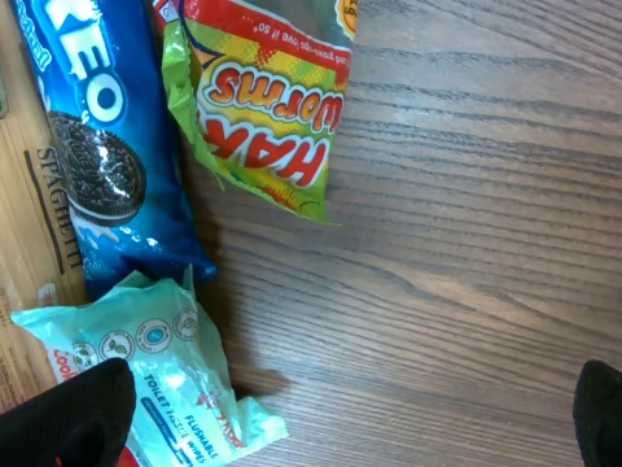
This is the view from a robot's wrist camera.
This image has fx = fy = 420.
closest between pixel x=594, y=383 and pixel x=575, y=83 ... pixel x=594, y=383
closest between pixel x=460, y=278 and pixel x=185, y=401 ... pixel x=185, y=401
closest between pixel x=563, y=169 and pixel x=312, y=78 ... pixel x=312, y=78
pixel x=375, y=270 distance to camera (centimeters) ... 22.4
